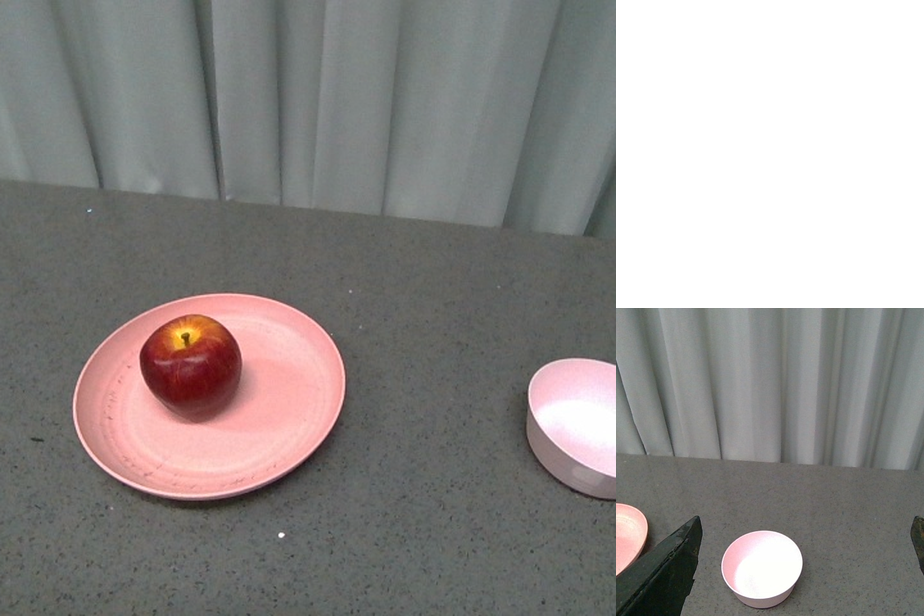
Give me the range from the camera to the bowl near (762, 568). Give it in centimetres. 42.3
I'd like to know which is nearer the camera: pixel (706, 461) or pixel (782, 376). pixel (782, 376)
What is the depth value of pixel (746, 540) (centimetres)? 43.6
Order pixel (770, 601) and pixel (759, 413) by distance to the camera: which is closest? pixel (770, 601)
